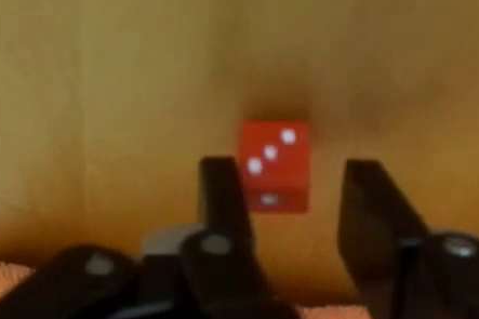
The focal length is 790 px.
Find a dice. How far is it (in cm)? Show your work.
Pixel: (275, 155)
Endpoints: (274, 120), (274, 213)
Apparent size = 213 - 120 = 93 px
Real size ≈ 2.0 cm
Depth = focal length · real size / apparent size = 790 · 2.0 / 93 = 17.0 cm
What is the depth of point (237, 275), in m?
0.117
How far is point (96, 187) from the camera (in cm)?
20.9
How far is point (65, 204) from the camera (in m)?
0.217
